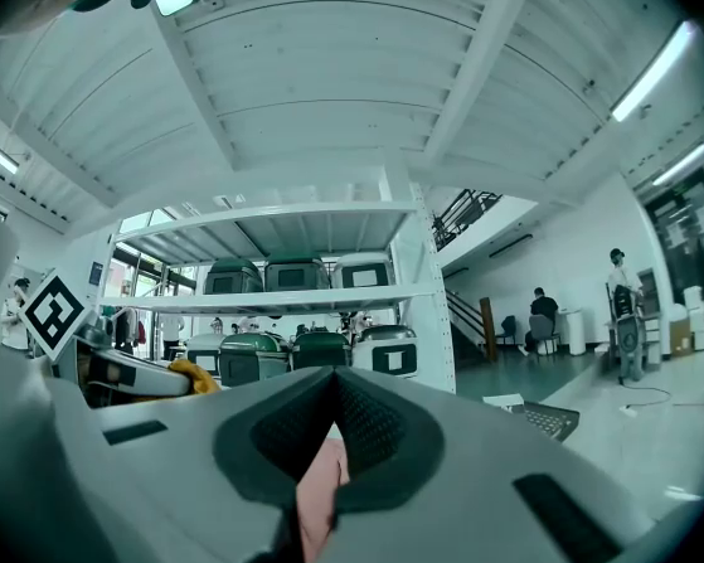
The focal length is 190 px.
Q1. Estimate the distance that separates the spot at column 495, row 328 and the spot at column 352, row 213. In feet, please.
A1. 16.5 ft

Q2. how about the spot at column 352, row 213, is it farther than 7 ft from the camera
A2. No

Q3. How much is the distance from the spot at column 500, row 238 to the spot at column 477, row 339 in feet?
A3. Around 7.7 ft.

